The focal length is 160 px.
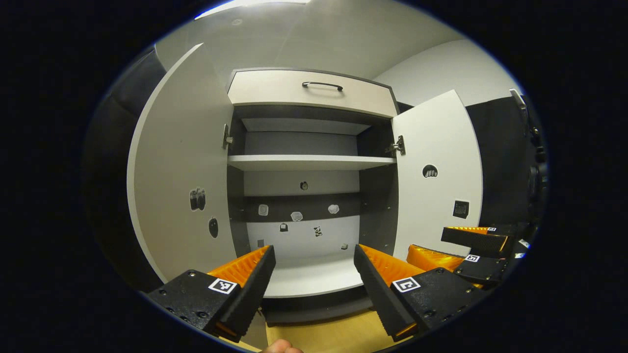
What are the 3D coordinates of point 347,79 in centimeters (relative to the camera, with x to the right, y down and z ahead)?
(9.4, -31.6, 35.0)

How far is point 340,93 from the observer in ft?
1.114

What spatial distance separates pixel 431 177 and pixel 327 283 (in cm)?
46.8

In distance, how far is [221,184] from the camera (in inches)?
10.98

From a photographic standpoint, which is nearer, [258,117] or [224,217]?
[224,217]

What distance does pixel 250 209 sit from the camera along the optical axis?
558 mm

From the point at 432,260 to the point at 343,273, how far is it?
502mm

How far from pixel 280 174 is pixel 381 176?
36.5 centimetres

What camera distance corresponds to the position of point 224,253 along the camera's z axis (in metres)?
0.246

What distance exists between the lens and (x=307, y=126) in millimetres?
526

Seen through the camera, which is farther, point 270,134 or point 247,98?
point 270,134

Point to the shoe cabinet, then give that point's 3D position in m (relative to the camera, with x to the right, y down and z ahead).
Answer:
(314, 196), at (0.001, 0.078, 0.605)

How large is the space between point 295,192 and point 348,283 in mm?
421

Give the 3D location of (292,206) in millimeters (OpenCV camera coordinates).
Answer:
(-84, 122, 589)

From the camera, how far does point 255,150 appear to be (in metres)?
0.569

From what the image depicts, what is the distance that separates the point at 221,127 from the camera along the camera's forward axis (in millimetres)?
262

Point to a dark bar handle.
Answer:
(323, 84)

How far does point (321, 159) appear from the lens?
0.342 m

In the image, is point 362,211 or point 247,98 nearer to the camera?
point 247,98
